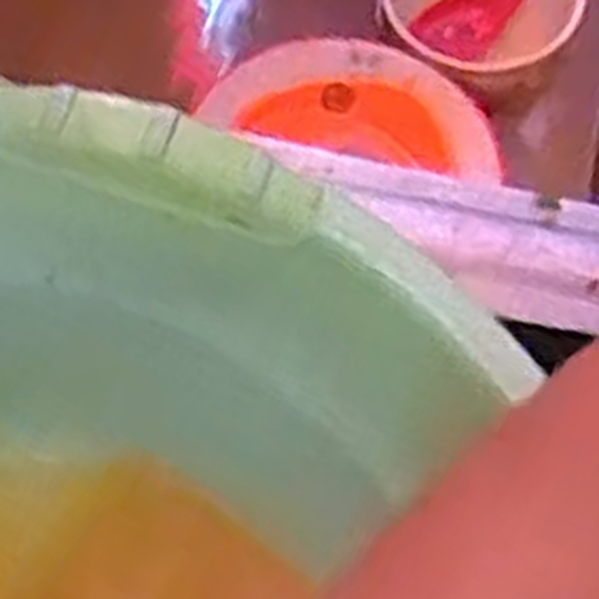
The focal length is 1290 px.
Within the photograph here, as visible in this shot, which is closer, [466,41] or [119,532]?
[119,532]

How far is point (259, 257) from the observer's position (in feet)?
1.463

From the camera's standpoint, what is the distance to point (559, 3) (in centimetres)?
73.3

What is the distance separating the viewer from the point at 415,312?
425 mm

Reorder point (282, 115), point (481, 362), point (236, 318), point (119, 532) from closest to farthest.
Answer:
point (481, 362) < point (236, 318) < point (119, 532) < point (282, 115)

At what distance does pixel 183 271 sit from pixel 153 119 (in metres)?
0.066

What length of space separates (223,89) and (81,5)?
0.141m

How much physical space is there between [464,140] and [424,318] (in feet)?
0.948

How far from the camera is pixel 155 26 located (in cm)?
82.1

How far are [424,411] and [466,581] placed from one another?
0.439 feet

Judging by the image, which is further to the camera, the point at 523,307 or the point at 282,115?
the point at 282,115

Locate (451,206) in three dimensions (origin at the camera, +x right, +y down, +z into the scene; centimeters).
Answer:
(5.5, -3.4, 46.6)

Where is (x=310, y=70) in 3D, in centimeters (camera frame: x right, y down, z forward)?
(0.6, -12.7, 71.4)

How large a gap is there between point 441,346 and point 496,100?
13.89 inches

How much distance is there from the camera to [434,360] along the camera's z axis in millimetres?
430

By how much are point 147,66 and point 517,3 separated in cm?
23.9

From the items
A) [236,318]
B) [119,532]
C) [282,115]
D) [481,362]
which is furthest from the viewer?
[282,115]

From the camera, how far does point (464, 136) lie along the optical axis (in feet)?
2.279

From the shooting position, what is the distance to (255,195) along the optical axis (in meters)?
0.428

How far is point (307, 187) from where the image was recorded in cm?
43.2

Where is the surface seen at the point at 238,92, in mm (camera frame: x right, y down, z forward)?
(-35, -117, 727)

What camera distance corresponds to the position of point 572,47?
73.8cm

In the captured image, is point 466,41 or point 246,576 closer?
point 246,576
